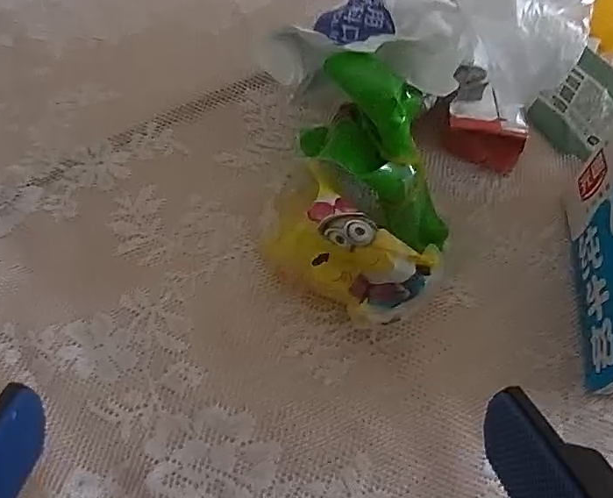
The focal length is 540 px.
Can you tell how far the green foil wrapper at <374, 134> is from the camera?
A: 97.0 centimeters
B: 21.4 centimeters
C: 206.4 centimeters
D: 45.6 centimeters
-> B
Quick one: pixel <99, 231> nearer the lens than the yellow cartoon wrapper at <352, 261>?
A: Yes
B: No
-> B
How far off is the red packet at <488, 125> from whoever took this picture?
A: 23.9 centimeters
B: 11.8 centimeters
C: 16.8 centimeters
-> A
